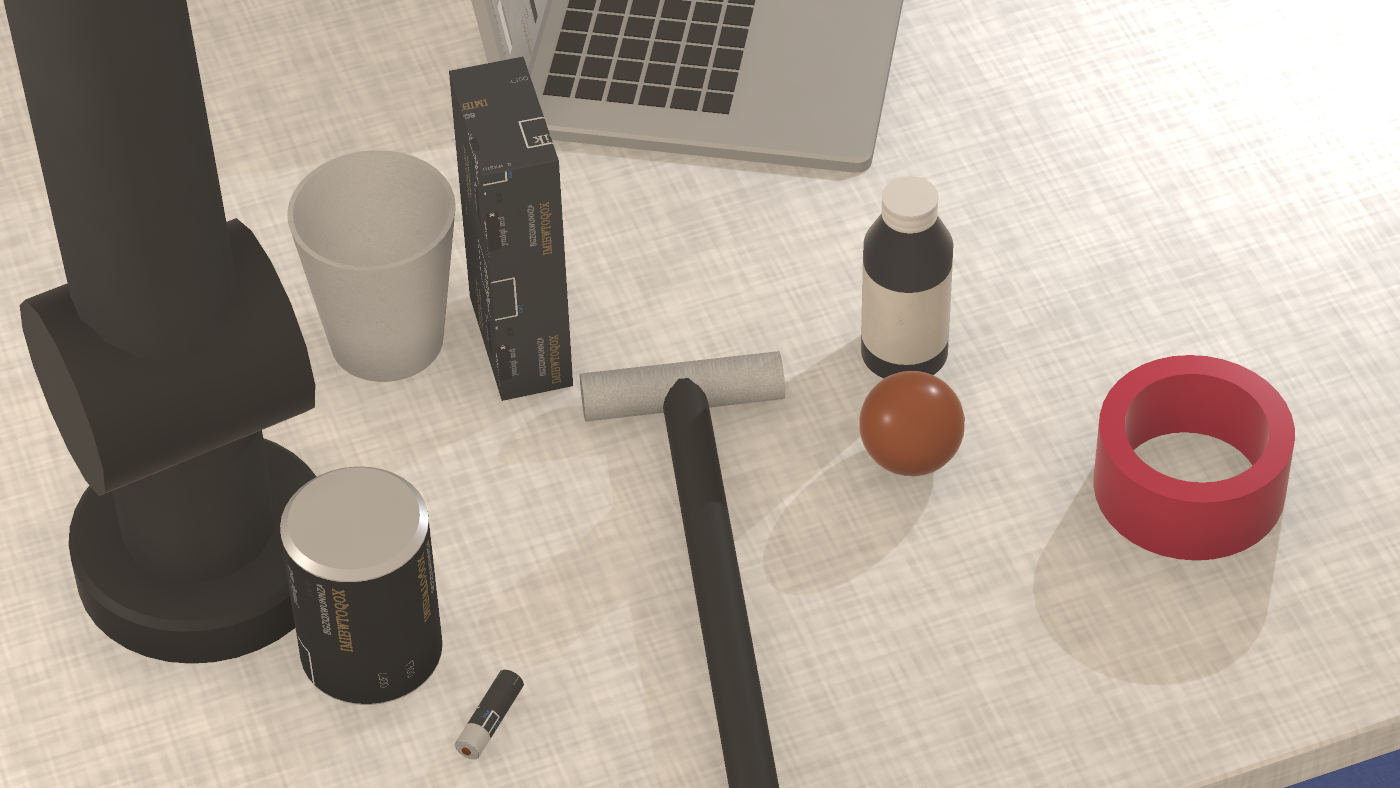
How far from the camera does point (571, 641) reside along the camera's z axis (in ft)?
6.336

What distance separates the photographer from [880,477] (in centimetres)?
200.2

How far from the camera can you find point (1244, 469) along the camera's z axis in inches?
78.78

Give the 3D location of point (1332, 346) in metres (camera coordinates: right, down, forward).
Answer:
(0.351, -0.026, 2.059)

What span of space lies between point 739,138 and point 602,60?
0.105 m

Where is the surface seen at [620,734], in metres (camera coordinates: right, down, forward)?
(-0.041, 0.174, 1.891)

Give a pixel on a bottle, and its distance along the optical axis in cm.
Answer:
[906,282], 198.6 cm

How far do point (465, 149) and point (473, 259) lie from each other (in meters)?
0.092

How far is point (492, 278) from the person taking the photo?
77.47 inches

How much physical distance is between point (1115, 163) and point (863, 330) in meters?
0.215

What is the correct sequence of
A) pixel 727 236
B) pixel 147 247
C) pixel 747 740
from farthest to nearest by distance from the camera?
pixel 727 236
pixel 747 740
pixel 147 247

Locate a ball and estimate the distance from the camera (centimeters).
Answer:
(912, 423), 196.1 centimeters

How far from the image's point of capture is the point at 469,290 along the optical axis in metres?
2.088

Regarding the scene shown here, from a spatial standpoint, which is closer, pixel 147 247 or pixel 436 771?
pixel 147 247

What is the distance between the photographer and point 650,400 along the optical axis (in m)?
2.016

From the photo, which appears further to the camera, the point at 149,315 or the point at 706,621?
the point at 706,621

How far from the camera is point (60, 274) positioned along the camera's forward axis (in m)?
2.112

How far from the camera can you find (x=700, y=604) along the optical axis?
1.922 metres

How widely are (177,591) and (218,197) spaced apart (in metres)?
0.247
